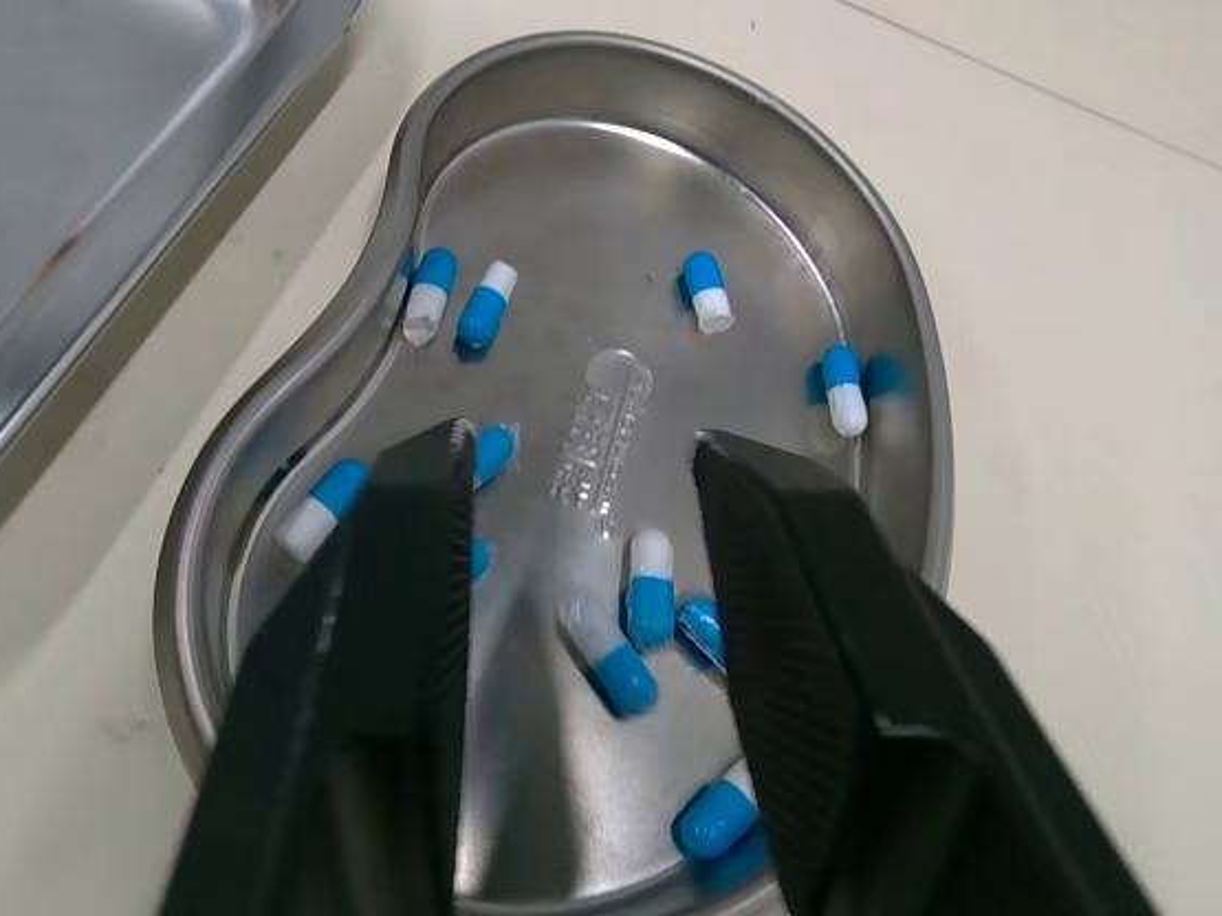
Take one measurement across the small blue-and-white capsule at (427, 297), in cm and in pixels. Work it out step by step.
Actual span ~ 2.0 cm
Edges: (412, 344), (444, 248)
Apparent span = sqrt((444 - 412)**2 + (344 - 248)**2) = 101 px
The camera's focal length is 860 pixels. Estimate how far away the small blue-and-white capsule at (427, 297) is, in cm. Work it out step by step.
Distance = focal length * actual span / apparent span = 860 * 2.0 / 101 = 17.0 cm
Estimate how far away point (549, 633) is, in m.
0.144
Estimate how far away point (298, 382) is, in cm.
13.2
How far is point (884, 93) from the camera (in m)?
0.245
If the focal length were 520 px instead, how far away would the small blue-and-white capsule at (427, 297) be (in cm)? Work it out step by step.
Distance = focal length * actual span / apparent span = 520 * 2.0 / 101 = 10.3 cm
